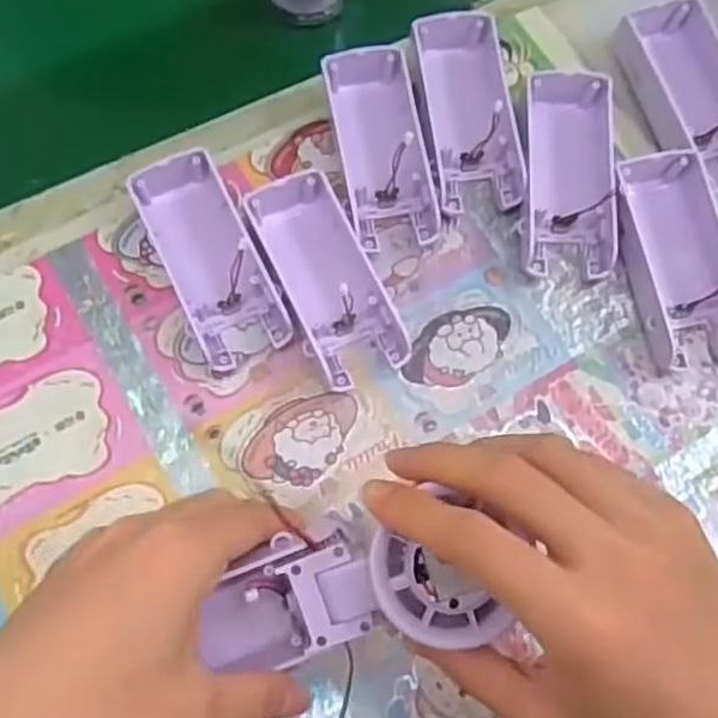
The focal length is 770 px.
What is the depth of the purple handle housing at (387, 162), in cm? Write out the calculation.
Edge pixels: (376, 46), (418, 245)
Physical size ≈ 10.5 cm
Size in the image = √((418 − 376)² + (245 − 46)²) = 203 px
Distance from the camera = focal length × physical size ÷ size in the image = 770 × 10.5 ÷ 203 = 39.8 cm
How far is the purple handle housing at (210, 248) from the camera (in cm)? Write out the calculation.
Edge pixels: (183, 151), (276, 348)
Physical size ≈ 10.9 cm
Size in the image = √((276 − 183)² + (348 − 151)²) = 218 px
Distance from the camera = focal length × physical size ÷ size in the image = 770 × 10.9 ÷ 218 = 38.5 cm
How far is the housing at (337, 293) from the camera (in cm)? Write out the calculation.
Edge pixels: (297, 173), (394, 368)
Physical size ≈ 10.9 cm
Size in the image = √((394 − 297)² + (368 − 173)²) = 218 px
Distance from the camera = focal length × physical size ÷ size in the image = 770 × 10.9 ÷ 218 = 38.5 cm
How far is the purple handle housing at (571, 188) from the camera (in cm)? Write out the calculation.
Edge pixels: (586, 71), (586, 281)
Physical size ≈ 10.8 cm
Size in the image = 281 − 71 = 210 px
Distance from the camera = focal length × physical size ÷ size in the image = 770 × 10.8 ÷ 210 = 39.6 cm
